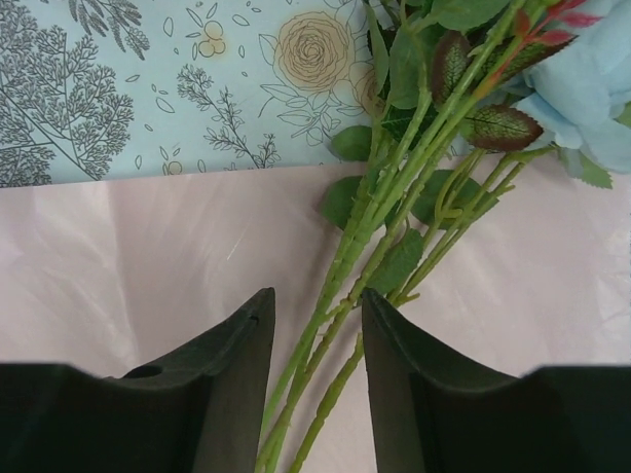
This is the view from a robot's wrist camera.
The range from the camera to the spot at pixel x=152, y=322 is 0.22 m.
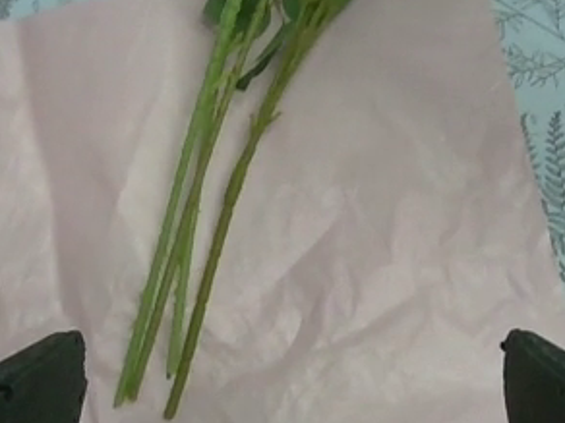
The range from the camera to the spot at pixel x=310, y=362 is 0.41 m.
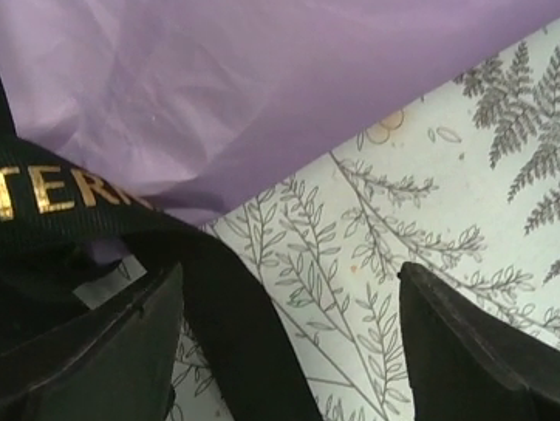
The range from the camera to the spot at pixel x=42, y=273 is 0.14 m.
